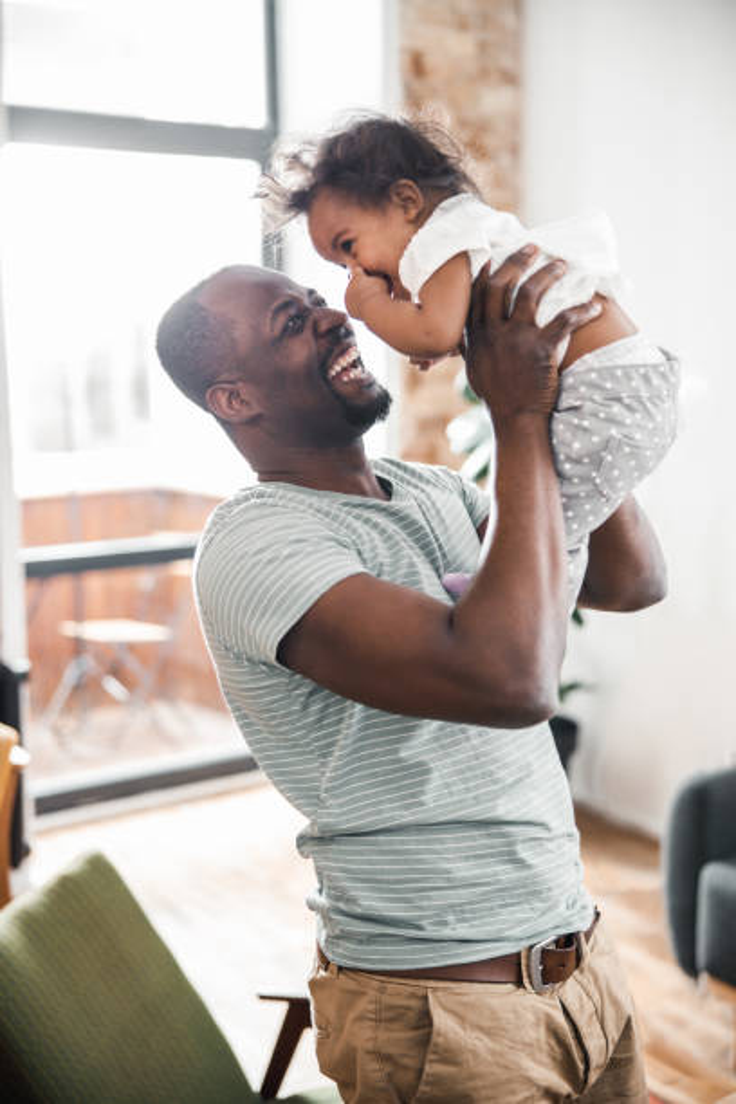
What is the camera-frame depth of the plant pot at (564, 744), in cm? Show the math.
Edge pixels: (550, 719), (568, 775)
Physical size across the view ≈ 20.0 cm
Size in the image = √((568 − 550)² + (775 − 719)²) = 59 px
Focal length ≈ 1150 px
Depth = focal length × physical size / size in the image = 1150 × 20.0 / 59 = 389.8 cm
